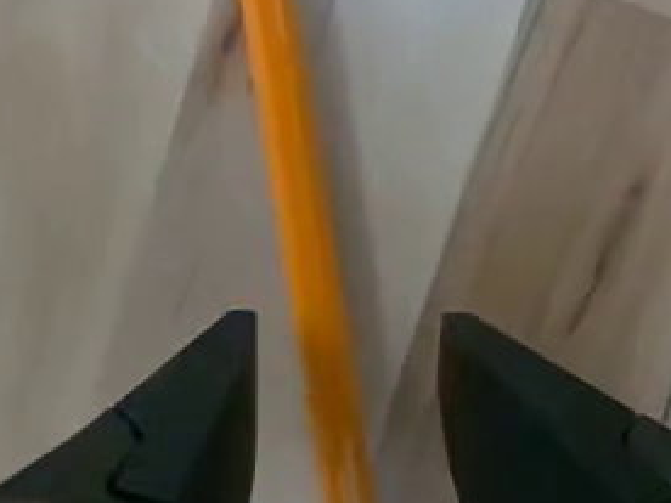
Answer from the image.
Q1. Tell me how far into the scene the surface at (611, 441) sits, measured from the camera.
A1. 7 cm

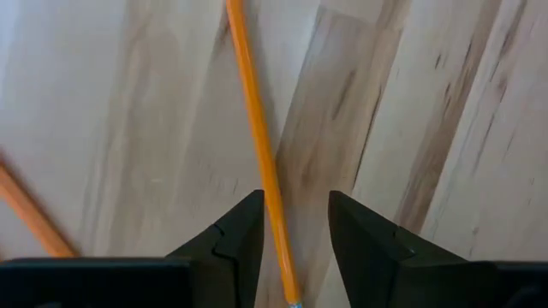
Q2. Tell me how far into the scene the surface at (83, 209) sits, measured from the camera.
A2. 13 cm

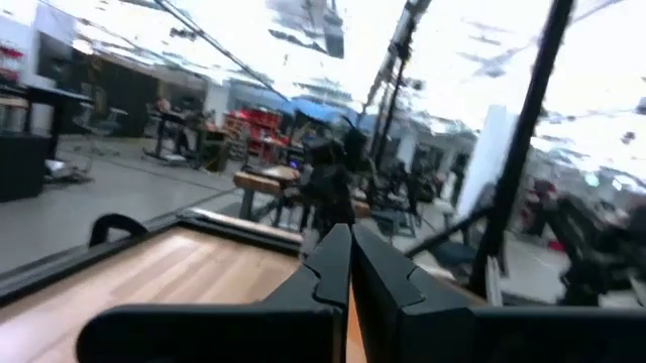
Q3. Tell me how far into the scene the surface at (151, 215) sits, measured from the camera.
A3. 304 cm

